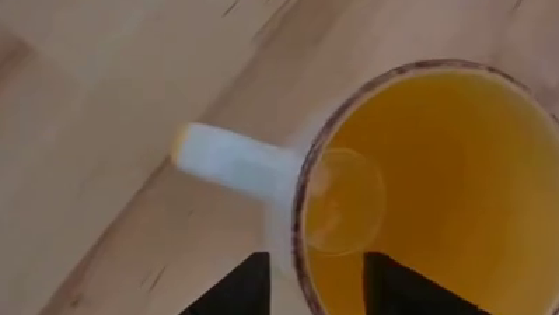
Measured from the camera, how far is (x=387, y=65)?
228mm

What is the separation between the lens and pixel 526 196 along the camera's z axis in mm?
140

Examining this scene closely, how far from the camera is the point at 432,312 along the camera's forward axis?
0.071 meters

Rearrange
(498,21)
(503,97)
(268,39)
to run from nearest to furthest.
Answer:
(503,97) → (268,39) → (498,21)

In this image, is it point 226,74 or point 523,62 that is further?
point 523,62

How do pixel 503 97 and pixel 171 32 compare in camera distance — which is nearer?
pixel 503 97

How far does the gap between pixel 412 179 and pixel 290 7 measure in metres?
0.099

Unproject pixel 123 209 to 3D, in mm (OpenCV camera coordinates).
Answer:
(-69, 23, 201)

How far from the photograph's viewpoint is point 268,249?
0.701 ft

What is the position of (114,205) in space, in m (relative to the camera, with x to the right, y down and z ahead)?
(-0.073, 0.021, 0.200)

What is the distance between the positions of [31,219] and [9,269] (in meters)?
0.024

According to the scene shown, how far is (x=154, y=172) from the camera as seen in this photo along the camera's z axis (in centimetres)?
20.4

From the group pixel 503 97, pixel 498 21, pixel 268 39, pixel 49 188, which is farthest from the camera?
pixel 498 21

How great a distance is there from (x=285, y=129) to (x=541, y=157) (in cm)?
11.3

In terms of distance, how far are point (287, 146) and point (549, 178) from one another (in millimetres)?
114

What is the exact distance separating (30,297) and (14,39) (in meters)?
0.110

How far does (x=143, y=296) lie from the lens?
0.661 ft

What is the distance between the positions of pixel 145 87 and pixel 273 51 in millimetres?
61

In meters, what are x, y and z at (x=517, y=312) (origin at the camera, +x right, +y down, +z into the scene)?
(0.070, 0.045, 0.128)

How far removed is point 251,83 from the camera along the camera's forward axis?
214mm

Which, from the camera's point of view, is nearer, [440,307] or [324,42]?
[440,307]

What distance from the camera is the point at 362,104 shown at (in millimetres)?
116

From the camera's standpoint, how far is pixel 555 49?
9.80 inches
